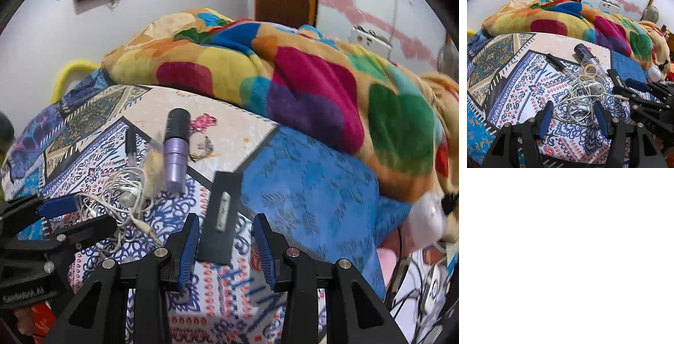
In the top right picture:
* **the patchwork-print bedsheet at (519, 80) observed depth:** 13.5 cm
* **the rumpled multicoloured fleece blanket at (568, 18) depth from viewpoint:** 24.6 cm
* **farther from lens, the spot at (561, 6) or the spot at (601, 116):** the spot at (561, 6)
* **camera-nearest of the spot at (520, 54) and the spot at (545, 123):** the spot at (545, 123)
